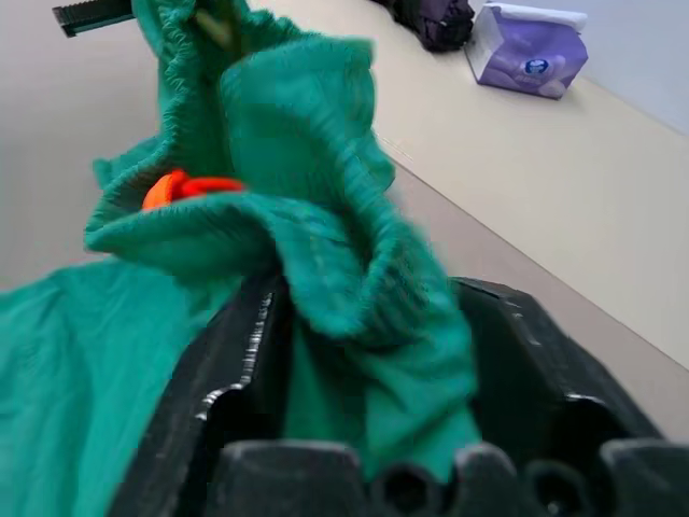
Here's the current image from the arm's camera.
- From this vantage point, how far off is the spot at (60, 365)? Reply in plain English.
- It's about 0.206m away.
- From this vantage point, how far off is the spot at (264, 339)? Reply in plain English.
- It's about 0.063m away.
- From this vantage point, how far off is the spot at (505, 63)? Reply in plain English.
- It's about 0.501m away.
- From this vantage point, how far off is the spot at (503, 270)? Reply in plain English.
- It's about 0.344m away.
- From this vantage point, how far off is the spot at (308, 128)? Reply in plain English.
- It's about 0.090m away.
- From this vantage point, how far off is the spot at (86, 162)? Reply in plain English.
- It's about 0.299m away.
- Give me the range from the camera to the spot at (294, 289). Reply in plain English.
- It's about 0.071m away.
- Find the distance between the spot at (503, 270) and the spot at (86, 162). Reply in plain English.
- I'd say 0.324m.
